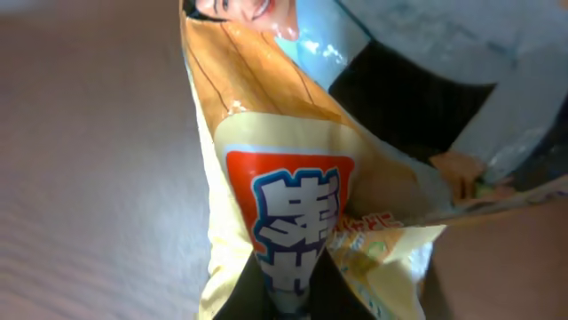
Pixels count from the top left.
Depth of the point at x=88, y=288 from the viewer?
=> Around 14.0 centimetres.
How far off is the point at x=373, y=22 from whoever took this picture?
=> It's 10.9 centimetres away.
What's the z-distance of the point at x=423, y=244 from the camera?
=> Estimated at 12.3 centimetres.
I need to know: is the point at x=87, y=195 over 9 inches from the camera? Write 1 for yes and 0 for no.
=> 0
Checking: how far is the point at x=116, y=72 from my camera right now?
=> About 11.9 centimetres.
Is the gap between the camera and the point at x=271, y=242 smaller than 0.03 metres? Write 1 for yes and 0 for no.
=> 0
